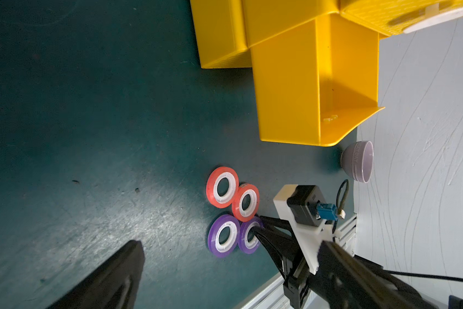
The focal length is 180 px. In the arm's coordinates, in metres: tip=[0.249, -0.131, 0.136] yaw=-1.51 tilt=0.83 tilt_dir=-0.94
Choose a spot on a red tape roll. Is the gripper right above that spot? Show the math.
Red tape roll: at (242, 214)
Going straight down, the gripper lands at: (149, 195)
Gap right in the image: about 0.128 m
Gap up in the image: about -0.051 m
Image right, in the arm's axes = (cos(yaw), sin(yaw)) = (cos(-1.51), sin(-1.51)) = (0.061, -0.998)
Image up, in the arm's axes = (-sin(yaw), cos(yaw)) = (0.998, 0.061)
Move = gap right * image right + gap up * image up = 0.128 * (0.061, -0.998) + (-0.051) * (0.998, 0.061) = (-0.043, -0.131) m
New position = tip + move = (0.249, -0.131) + (-0.043, -0.131) = (0.206, -0.262) m
Length of the move = sqrt((-0.043)^2 + (-0.131)^2) = 0.138 m
Lined up (within 0.02 m)? 0.138 >= 0.02, so no
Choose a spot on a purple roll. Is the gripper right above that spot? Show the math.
Purple roll: at (226, 221)
Going straight down, the gripper lands at: (149, 195)
Gap right in the image: about 0.097 m
Gap up in the image: about -0.052 m
Image right, in the arm's axes = (cos(yaw), sin(yaw)) = (cos(-1.51), sin(-1.51)) = (0.061, -0.998)
Image up, in the arm's axes = (-sin(yaw), cos(yaw)) = (0.998, 0.061)
Move = gap right * image right + gap up * image up = 0.097 * (0.061, -0.998) + (-0.052) * (0.998, 0.061) = (-0.046, -0.100) m
New position = tip + move = (0.249, -0.131) + (-0.046, -0.100) = (0.203, -0.231) m
Length of the move = sqrt((-0.046)^2 + (-0.100)^2) = 0.110 m
Lined up (within 0.02 m)? 0.110 >= 0.02, so no
